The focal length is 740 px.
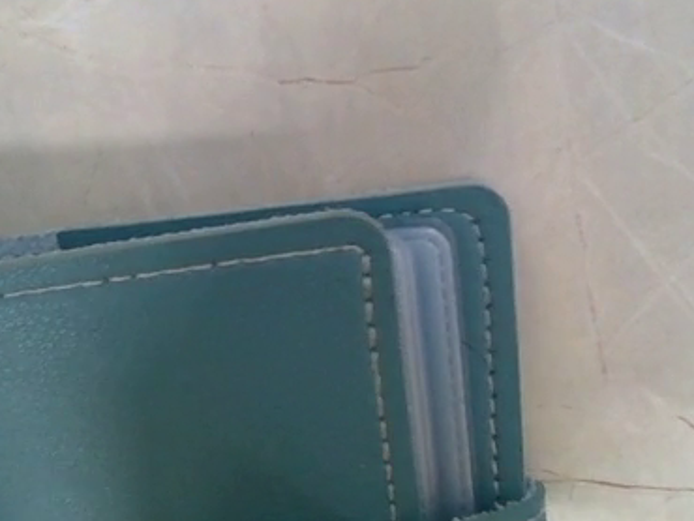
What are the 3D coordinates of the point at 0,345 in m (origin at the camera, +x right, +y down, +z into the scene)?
(-0.038, 0.009, 0.078)

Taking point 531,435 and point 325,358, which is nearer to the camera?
point 325,358

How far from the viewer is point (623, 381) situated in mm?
99

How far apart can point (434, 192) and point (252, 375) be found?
0.032 metres

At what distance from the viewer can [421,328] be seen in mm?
86

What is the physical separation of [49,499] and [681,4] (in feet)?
0.307

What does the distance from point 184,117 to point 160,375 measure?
3.4cm

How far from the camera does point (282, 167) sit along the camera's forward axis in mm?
94

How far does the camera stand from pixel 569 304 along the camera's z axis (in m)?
0.097

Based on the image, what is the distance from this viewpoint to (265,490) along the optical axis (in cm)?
8.3

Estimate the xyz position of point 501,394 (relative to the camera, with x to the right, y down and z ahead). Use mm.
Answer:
(19, 17, 92)

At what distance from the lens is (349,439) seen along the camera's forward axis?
0.082 m

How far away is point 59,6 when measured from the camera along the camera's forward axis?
0.296ft

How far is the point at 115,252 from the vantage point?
0.076 m

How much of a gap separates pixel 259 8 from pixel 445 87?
24 millimetres

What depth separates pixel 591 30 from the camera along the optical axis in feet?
0.293

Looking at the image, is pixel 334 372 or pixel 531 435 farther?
pixel 531 435

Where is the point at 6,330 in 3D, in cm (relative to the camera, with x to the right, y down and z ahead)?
(-3.7, 0.8, 7.8)

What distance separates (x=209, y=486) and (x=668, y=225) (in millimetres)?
65

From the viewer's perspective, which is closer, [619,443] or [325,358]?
[325,358]
